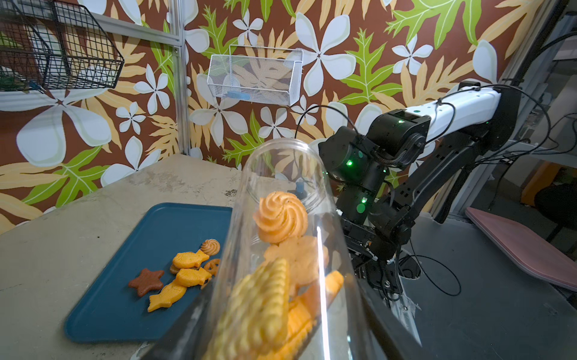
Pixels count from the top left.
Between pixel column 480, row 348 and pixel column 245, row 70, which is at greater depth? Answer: Pixel column 245, row 70
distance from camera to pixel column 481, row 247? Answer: 62.0 cm
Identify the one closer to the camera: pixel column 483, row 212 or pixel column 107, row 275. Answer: Pixel column 107, row 275
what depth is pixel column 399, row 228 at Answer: 43.3 cm
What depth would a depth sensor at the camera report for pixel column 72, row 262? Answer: 37.2 cm
